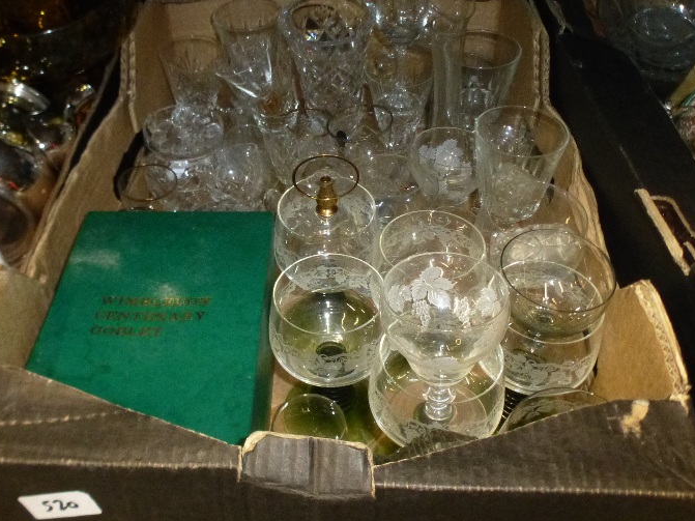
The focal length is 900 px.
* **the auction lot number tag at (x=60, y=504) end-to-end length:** 0.047 metres
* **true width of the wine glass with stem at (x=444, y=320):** 0.083 metres
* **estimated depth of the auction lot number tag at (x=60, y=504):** 0.540 metres
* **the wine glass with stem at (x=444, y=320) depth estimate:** 0.619 metres
